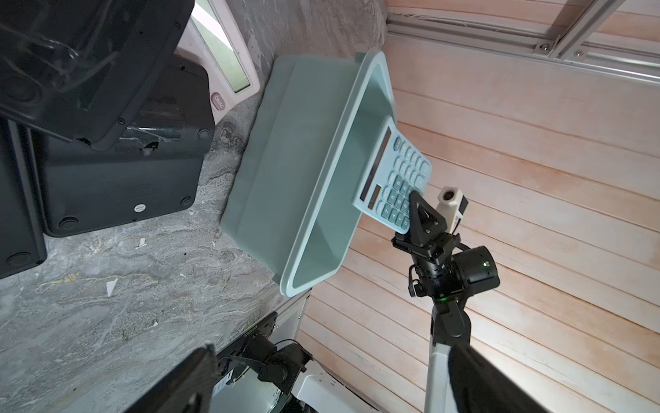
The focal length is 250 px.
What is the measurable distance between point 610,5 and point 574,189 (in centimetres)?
33.5

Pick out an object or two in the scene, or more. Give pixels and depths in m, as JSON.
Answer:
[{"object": "box", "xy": [291, 160], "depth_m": 0.293}, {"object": "calculator", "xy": [397, 175], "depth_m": 0.317}]

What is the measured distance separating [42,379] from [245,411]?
62.9cm

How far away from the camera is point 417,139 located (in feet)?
2.187

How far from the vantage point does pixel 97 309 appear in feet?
0.815

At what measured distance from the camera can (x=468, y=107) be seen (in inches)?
24.06

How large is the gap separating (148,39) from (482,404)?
23.2 centimetres

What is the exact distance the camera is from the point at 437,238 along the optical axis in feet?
1.312

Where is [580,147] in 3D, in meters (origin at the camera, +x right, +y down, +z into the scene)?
(0.546, -0.120, 0.536)

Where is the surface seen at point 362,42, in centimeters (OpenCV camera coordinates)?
(6.8, -32.1, 52.8)

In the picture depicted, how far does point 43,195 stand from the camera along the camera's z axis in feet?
0.558

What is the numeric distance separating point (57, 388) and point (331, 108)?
0.386m

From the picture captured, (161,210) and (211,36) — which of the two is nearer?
(211,36)

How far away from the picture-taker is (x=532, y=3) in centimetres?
46.0

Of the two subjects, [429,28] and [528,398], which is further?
[429,28]

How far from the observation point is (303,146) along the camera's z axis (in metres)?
0.288

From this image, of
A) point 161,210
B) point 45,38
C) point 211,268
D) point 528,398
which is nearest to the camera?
point 528,398

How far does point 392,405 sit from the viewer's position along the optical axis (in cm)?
76.9
